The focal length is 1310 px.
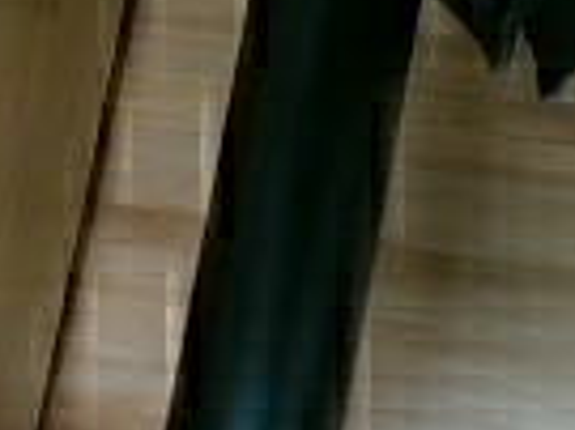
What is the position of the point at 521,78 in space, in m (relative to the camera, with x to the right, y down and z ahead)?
(0.040, -0.023, 0.228)

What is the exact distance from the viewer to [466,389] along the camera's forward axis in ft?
0.711

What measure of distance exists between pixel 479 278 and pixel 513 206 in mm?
14

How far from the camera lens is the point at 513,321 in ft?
0.716

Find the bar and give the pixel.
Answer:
(287, 287)

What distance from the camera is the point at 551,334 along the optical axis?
8.54 inches

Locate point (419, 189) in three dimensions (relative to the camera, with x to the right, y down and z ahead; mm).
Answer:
(23, -4, 226)

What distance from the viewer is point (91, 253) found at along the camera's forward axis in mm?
222

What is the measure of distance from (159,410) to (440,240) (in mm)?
55

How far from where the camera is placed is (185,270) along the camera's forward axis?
22.0cm

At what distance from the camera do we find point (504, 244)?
221 mm

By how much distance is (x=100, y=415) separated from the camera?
8.49 inches

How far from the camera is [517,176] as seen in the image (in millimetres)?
224
